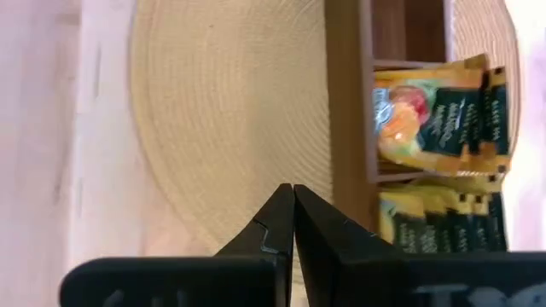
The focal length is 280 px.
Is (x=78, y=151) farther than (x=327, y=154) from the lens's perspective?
No

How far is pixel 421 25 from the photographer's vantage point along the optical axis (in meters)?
0.229

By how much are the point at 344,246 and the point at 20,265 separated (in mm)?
208

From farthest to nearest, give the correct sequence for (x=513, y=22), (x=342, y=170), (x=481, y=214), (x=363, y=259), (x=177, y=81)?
(x=513, y=22) > (x=342, y=170) > (x=177, y=81) > (x=481, y=214) > (x=363, y=259)

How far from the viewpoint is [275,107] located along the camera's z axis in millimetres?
216

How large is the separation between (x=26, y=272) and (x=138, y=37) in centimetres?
16.6

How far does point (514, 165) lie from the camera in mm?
289

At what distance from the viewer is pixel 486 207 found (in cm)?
16.7

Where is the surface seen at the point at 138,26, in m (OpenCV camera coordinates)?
(-0.091, -0.086, 0.188)

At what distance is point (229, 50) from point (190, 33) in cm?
3.0

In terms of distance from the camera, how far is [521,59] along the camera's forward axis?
11.45 inches

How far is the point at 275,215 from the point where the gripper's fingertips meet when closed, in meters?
0.033

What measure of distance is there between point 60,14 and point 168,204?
14.1 cm

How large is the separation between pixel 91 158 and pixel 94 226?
1.77 inches

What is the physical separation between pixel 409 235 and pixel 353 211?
0.042 metres

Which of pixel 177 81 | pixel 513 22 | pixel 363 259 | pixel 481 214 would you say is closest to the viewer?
pixel 363 259

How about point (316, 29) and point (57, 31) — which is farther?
point (316, 29)

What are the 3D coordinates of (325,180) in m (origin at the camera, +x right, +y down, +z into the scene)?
(0.043, 0.022, 0.227)

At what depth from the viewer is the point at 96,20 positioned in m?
0.182

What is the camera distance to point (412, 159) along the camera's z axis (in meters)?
0.188

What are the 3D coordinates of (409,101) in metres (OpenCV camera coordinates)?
(0.093, -0.035, 0.188)

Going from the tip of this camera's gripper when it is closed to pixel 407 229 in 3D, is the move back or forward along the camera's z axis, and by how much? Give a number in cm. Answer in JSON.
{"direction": "forward", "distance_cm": 6.3}

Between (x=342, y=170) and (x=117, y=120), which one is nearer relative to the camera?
(x=117, y=120)

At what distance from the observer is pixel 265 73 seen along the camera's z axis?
213 millimetres

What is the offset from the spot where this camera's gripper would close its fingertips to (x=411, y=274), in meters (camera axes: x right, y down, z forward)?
(0.008, -0.003, -0.073)

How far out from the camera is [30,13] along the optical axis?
0.172m

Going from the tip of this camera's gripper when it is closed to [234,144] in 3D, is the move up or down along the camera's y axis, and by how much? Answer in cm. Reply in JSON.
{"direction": "up", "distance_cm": 2.5}
